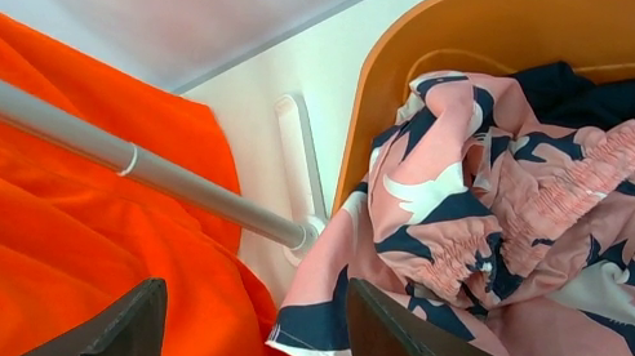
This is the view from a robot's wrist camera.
How far ahead of your fingertips is the spot at column 593, row 96, counting only the way the gripper faces (millimeters)?
Answer: 208
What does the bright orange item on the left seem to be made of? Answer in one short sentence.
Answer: It seems to be made of fabric.
how far is the spot at column 593, row 96 off the gripper centerline, left or right (millimeters)? Count right as positive.
Answer: 232
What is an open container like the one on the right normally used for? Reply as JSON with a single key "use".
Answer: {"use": "holding or carrying things, such as clothes"}
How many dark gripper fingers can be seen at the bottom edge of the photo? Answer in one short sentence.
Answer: There are two dark gripper fingers at the bottom edge.
